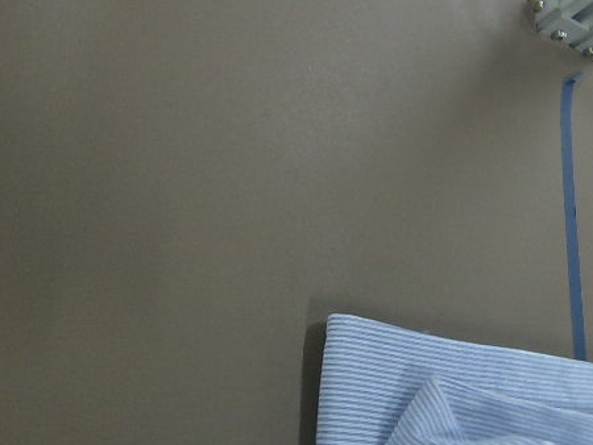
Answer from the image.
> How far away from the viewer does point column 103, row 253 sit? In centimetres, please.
25.9
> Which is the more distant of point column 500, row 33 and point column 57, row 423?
point column 500, row 33
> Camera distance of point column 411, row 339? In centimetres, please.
29.8
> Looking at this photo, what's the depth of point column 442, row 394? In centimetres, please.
29.7
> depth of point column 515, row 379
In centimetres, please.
32.2
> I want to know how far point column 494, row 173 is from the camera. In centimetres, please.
36.9
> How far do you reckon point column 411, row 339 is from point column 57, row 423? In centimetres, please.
15.8
